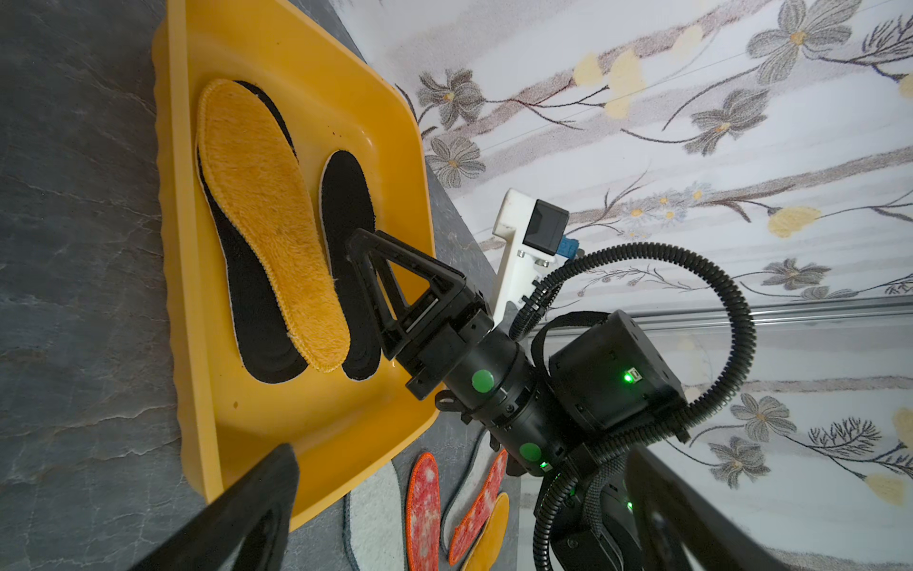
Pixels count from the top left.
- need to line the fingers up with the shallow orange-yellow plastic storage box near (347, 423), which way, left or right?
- Left.
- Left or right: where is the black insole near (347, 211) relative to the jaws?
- Left.
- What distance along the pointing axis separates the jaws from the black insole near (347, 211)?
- Around 0.277 m.
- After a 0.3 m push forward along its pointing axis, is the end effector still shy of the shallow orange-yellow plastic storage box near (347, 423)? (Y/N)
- N.
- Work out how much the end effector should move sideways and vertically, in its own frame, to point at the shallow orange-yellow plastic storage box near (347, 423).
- Left 0.119 m, down 0.176 m.
